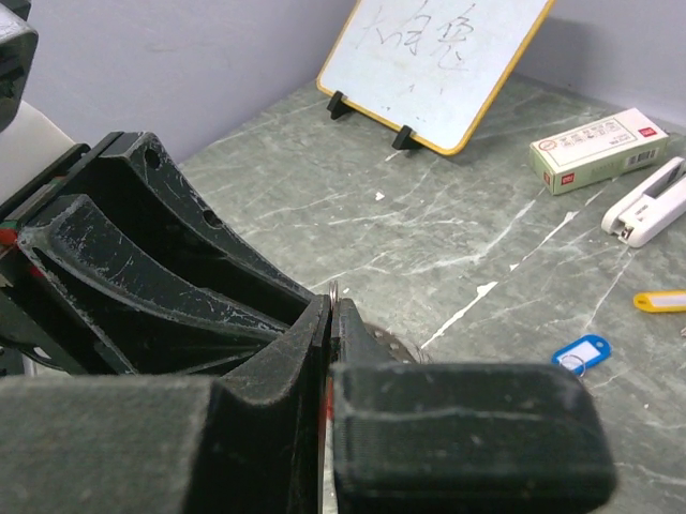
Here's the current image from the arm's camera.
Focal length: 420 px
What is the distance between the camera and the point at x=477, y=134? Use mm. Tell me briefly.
Maybe 531 millimeters.
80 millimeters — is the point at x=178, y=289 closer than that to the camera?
no
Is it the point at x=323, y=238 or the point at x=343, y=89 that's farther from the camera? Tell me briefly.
The farther one is the point at x=343, y=89.
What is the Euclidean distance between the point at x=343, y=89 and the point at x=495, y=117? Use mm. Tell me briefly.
Approximately 220 millimeters.
